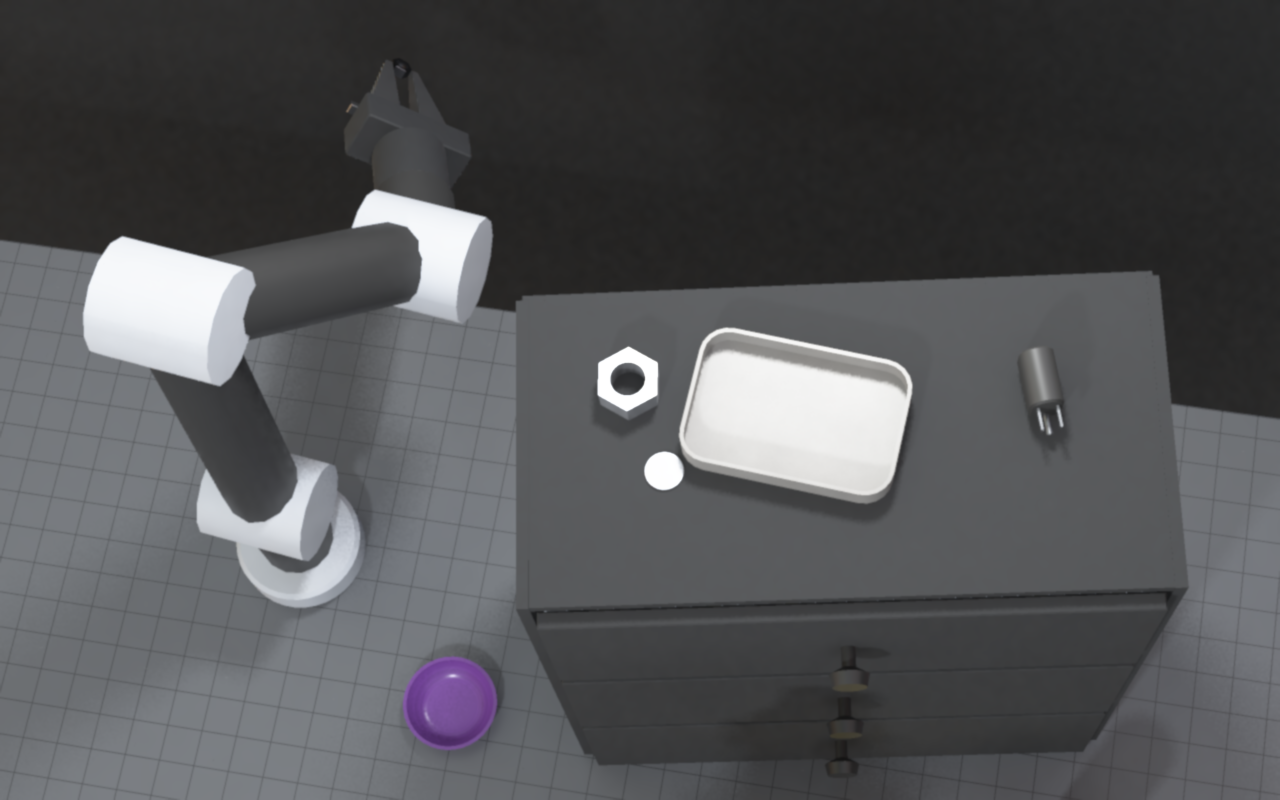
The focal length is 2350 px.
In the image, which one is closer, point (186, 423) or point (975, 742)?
point (186, 423)

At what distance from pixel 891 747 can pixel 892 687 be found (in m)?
0.23

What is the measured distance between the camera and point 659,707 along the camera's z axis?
177.5 centimetres

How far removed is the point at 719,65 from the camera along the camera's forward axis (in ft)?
7.03

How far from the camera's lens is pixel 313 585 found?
203.9 centimetres

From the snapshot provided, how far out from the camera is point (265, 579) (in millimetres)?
2044

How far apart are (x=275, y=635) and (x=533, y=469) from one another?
1.911ft

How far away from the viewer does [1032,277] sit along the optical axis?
1.58m

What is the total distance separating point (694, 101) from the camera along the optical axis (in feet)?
7.29

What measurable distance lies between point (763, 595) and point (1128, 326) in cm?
30.5

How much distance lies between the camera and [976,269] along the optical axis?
248.4 centimetres

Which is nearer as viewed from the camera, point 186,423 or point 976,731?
point 186,423

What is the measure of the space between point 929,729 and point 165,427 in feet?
2.46

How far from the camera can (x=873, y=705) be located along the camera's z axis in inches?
70.11

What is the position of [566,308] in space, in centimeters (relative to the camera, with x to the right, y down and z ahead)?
(-5.0, -6.2, 159.8)

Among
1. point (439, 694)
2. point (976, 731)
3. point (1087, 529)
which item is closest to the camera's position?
point (1087, 529)

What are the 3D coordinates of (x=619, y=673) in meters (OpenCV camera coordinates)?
(-0.014, 0.193, 1.663)
